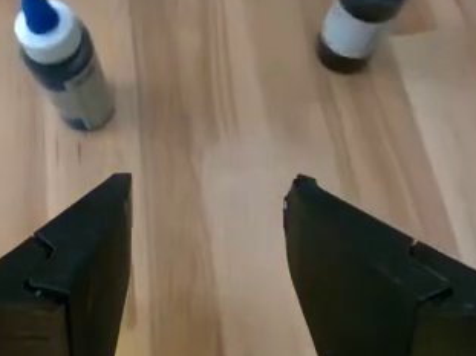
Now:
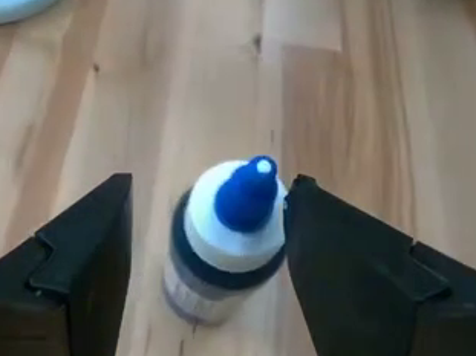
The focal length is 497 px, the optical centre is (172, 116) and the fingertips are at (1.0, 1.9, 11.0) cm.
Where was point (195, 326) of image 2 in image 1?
[85, 132]
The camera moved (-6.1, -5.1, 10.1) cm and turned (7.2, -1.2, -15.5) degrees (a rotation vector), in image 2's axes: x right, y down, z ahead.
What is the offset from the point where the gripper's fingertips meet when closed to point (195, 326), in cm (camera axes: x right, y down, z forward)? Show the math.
Same point in image 1: (85, 132)
Lens distortion: small
Corrected for the turn = (85, 132) rotated by (-7.2, 1.2, 15.5) degrees = (85, 171)
Parallax in y = 171 - 326 = -155 px
Pixels from centre = 171 - 116 = 55 px
Depth = (focal length * move down - pixels from centre * move ahead) / parallax = (497 * (-5.1) - 55 * 10.1) / (-155) = (-2534.7 - 555.5) / (-155) = -3090.2 / (-155) = 19.9 cm
Right of the camera = (x - centre x) * depth / focal length = (195 - 172) * 19.9 / 497 = 0.9 cm
Down from the camera = (y - centre y) * depth / focal length = (326 - 116) * 19.9 / 497 = 8.4 cm
From the fingertips = (right, down, depth) - fingertips = (0.9, 8.4, 19.9) - (1.0, 1.9, 11.0) = (-0.1, 6.5, 8.9) cm
Between the fingers? no
